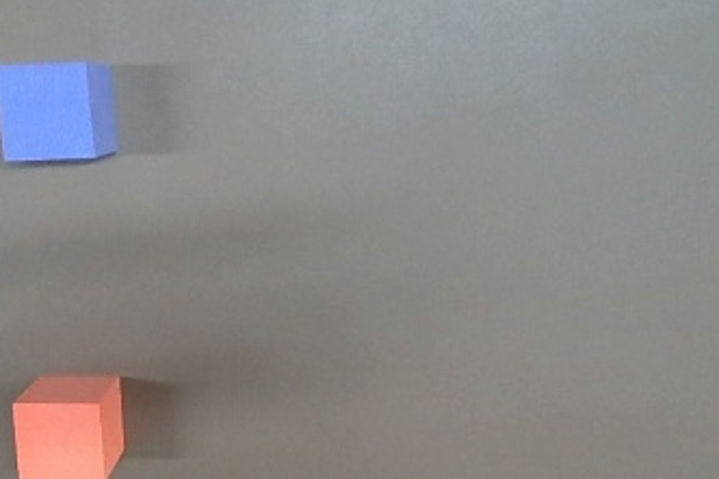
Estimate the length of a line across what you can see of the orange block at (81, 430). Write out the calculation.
True size ≈ 7.4 cm
Endpoints: (16, 430), (122, 430)
Size in pixels = 122 - 16 = 106 px
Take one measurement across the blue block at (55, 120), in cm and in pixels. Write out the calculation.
True size ≈ 5.9 cm
Endpoints: (53, 63), (57, 158)
Size in pixels = √((57 - 53)² + (158 - 63)²) = 95 px
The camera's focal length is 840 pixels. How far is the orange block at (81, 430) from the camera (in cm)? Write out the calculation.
Depth = focal length × true size / size in pixels = 840 × 7.4 / 106 = 58.6 cm
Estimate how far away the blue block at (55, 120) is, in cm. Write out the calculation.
Depth = focal length × true size / size in pixels = 840 × 5.9 / 95 = 52.2 cm
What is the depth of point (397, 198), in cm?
59.6
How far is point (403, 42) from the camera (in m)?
0.568
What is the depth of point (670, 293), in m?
0.606
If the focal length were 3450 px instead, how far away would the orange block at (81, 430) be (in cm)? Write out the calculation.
Depth = focal length × true size / size in pixels = 3450 × 7.4 / 106 = 240.8 cm
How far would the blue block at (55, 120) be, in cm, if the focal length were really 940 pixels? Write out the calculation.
Depth = focal length × true size / size in pixels = 940 × 5.9 / 95 = 58.4 cm
